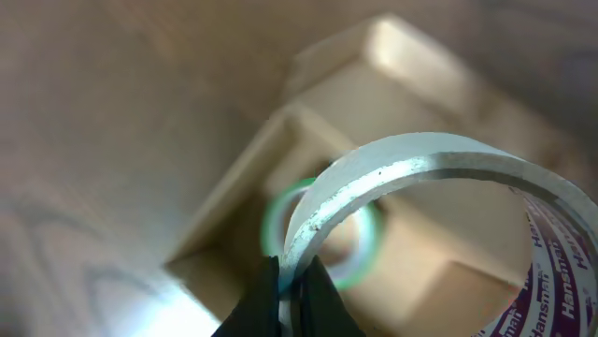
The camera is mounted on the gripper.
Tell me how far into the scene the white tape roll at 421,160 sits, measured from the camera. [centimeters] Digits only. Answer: 7.1
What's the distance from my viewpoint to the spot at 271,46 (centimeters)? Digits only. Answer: 31.1
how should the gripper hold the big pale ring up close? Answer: pinch its rim gently so it doesn't bend
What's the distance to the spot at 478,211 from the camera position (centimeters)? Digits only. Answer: 20.3
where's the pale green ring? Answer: it's inside the open cardboard box.
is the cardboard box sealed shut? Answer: no, it's open
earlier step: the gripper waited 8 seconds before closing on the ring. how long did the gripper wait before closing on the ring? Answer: 8 seconds
